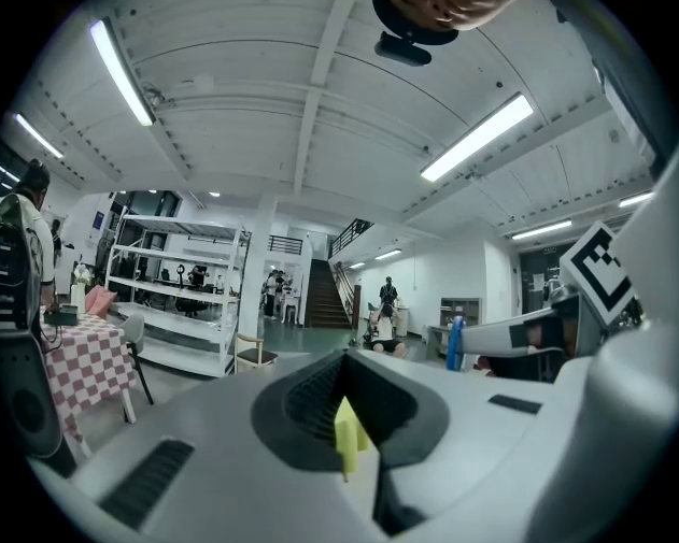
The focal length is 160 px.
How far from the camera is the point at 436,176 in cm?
134.3

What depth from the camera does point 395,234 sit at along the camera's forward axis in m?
3.588

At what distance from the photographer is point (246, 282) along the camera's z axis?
1977 mm

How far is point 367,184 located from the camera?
2.192m

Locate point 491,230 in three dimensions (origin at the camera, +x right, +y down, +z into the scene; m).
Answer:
(3.074, -0.834, 2.507)

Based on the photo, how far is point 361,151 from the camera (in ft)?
5.276

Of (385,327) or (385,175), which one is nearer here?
(385,175)

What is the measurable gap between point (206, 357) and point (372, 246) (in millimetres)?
4348

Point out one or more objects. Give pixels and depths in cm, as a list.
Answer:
- staircase [322, 302]: 435.4 cm

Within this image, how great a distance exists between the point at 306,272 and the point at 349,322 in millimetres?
1806

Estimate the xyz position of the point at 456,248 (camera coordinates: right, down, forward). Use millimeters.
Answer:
(2406, -466, 2876)

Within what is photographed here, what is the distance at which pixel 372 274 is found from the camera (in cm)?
573.1

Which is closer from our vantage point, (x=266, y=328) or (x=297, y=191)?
(x=297, y=191)

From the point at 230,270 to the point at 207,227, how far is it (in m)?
0.669

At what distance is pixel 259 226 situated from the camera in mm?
2118

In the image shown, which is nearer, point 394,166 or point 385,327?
point 394,166

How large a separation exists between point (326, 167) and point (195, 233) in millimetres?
2062

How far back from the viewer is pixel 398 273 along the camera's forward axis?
14.908ft
